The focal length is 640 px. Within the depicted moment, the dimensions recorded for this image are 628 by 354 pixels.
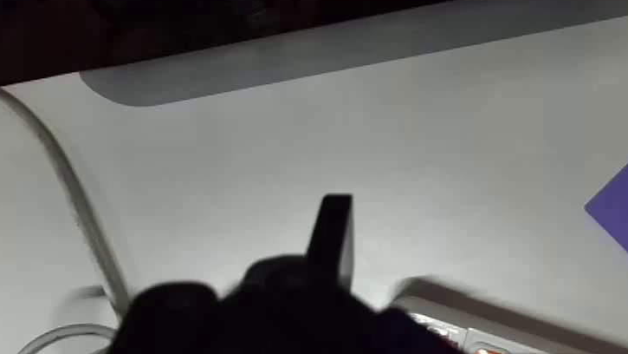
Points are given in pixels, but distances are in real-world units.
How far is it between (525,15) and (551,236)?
15.8 cm

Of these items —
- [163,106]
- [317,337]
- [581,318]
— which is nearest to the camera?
[317,337]

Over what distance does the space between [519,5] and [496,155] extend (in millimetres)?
107

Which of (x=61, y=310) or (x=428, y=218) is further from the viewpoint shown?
(x=61, y=310)

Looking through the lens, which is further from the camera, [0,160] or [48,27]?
[48,27]

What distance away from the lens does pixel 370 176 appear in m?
0.457

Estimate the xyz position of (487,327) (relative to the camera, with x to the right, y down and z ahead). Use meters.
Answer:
(0.118, 0.103, 0.425)

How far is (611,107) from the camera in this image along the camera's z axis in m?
0.418

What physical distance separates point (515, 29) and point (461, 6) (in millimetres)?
42

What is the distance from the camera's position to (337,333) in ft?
0.312

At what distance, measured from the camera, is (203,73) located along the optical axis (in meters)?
0.476

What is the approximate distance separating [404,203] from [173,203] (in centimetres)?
17.0

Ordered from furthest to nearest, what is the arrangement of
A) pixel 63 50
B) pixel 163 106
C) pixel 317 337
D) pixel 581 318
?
pixel 63 50, pixel 163 106, pixel 581 318, pixel 317 337

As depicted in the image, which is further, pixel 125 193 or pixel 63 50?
pixel 63 50

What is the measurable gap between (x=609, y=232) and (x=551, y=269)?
0.160ft

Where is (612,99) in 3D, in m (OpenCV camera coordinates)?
(0.208, -0.054, 0.417)

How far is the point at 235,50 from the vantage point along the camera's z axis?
47.0 centimetres

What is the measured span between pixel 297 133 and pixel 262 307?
1.165 feet

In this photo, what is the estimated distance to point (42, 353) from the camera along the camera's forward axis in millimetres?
518

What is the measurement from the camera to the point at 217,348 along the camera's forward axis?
112 millimetres

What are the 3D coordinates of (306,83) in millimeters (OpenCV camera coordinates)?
(-5, -67, 461)

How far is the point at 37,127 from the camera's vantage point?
1.641ft

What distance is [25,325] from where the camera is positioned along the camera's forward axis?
1.710 feet
